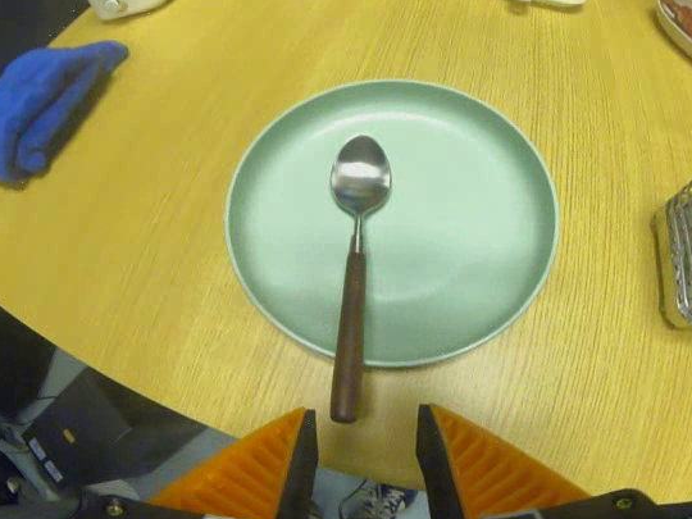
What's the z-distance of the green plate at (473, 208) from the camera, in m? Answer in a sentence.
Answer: Measured from the camera, the green plate at (473, 208) is 0.26 metres away.
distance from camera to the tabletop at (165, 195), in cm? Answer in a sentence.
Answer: The distance between the lens and the tabletop at (165, 195) is 30 centimetres.
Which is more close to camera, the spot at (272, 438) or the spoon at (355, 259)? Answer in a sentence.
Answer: Measured from the camera, the closer of the spot at (272, 438) and the spoon at (355, 259) is the spot at (272, 438).
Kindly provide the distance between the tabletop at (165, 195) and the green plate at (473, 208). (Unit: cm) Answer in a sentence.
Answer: A straight line from the tabletop at (165, 195) to the green plate at (473, 208) would be 23 centimetres long.
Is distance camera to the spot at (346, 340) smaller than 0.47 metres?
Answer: yes
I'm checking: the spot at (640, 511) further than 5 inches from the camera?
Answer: no
